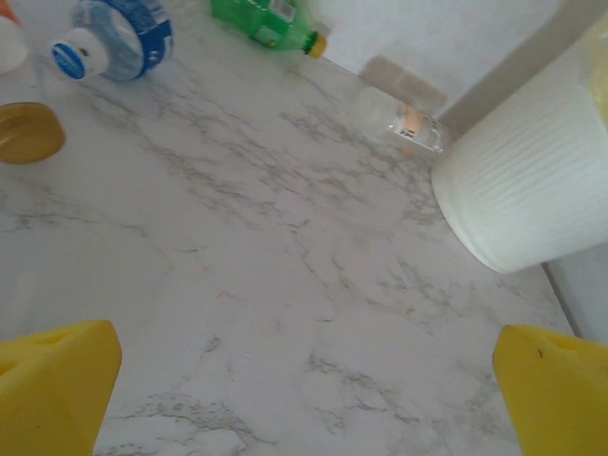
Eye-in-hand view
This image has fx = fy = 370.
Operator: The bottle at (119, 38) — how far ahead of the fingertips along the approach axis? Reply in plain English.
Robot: The gripper's remaining advance to be level with the bottle at (119, 38) is 23.6 centimeters.
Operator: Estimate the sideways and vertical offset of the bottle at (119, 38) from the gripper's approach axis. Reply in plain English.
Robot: In the gripper frame, pointing the fingers straight at the bottle at (119, 38) calls for a shift of 14.2 centimeters to the left and 5.9 centimeters up.
